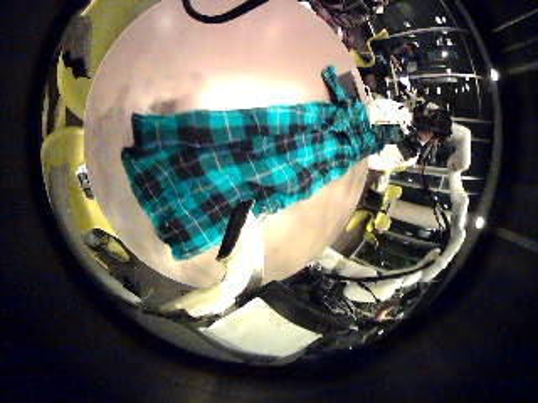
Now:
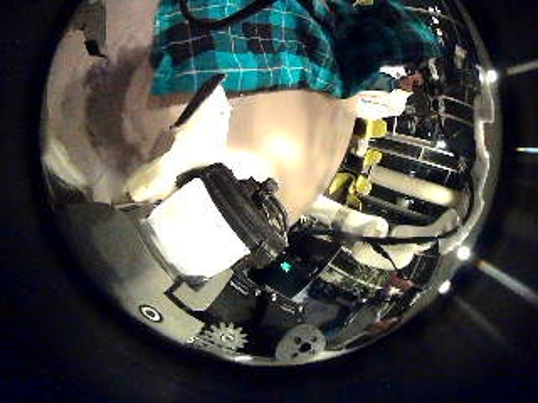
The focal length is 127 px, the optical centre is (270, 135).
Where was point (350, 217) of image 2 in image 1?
[347, 265]
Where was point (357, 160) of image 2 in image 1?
[376, 196]
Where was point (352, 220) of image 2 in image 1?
[347, 269]
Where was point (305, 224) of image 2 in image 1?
[312, 268]
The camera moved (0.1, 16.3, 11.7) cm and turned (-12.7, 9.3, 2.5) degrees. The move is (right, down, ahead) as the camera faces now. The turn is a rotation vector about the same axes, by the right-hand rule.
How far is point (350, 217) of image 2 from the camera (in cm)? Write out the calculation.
Same point in image 1: (347, 265)
Lens distortion: too large to triangulate
Estimated depth ≈ 33.4 cm
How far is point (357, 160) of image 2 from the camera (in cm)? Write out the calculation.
Same point in image 1: (376, 196)
Lens distortion: too large to triangulate
Estimated depth ≈ 287.1 cm
